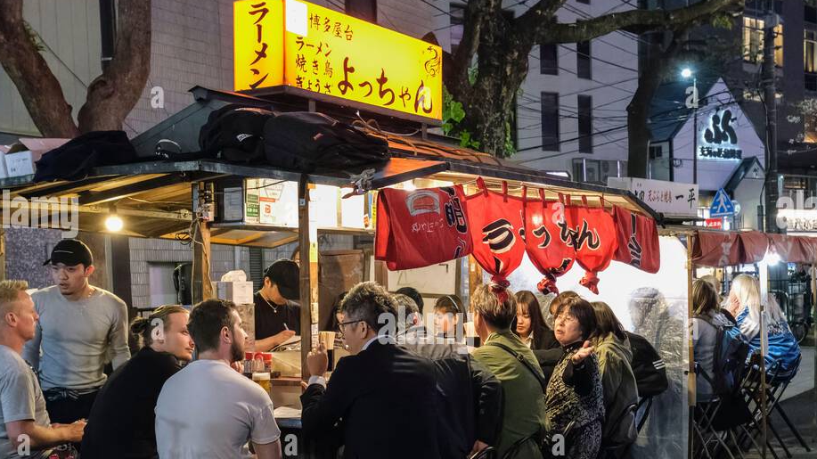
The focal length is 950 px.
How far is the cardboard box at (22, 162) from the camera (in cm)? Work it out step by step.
Opposite edges: (4, 156), (37, 157)
Physical size ≈ 22.7 cm
Size in pixels = √((37 − 4)² + (157 − 156)²) = 33 px
Depth = focal length × physical size / size in pixels = 950 × 22.7 / 33 = 653.5 cm
